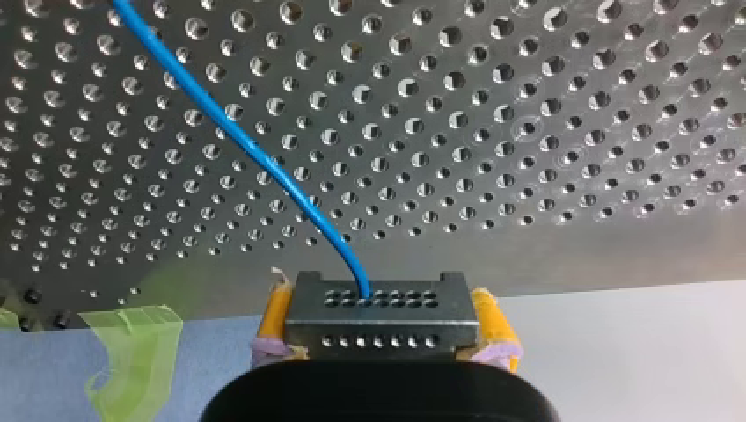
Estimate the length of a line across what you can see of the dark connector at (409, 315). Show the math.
Actual size ~ 3.9 cm
Edges: (286, 314), (477, 317)
Size in the image = sqrt((477 - 286)**2 + (317 - 314)**2) = 191 px
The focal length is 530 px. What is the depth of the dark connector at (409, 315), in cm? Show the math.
Distance from the camera = focal length * actual size / size in the image = 530 * 3.9 / 191 = 10.8 cm
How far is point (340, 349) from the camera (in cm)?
11.0
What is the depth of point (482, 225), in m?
0.290
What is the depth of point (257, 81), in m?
0.232
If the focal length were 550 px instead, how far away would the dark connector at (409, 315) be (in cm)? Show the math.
Distance from the camera = focal length * actual size / size in the image = 550 * 3.9 / 191 = 11.2 cm
